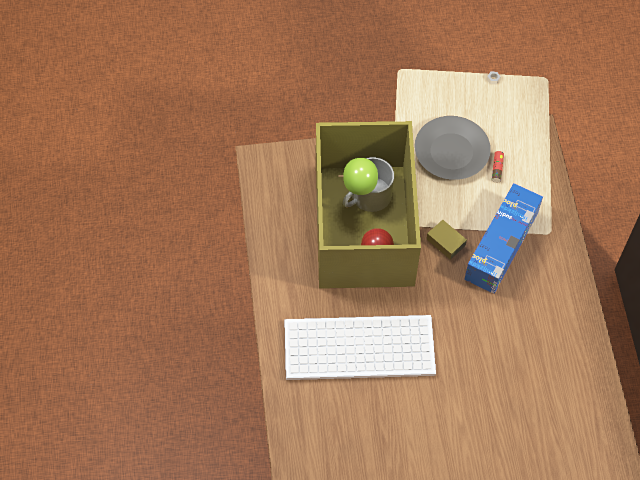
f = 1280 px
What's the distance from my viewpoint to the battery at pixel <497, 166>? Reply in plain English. About 278 centimeters from the camera.
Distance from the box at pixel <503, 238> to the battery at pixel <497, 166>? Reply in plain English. It comes to 21 centimeters.
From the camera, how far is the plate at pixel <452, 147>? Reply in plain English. The camera is 282 centimeters from the plate at pixel <452, 147>.
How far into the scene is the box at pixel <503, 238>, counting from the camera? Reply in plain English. Close to 264 centimeters.
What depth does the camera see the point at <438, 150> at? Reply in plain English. It's roughly 282 centimeters from the lens.
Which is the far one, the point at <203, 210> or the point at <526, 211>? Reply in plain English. The point at <203, 210> is more distant.
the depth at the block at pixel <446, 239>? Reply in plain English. Depth: 268 centimeters.
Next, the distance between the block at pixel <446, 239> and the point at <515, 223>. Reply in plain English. Straight line: 15 centimeters.
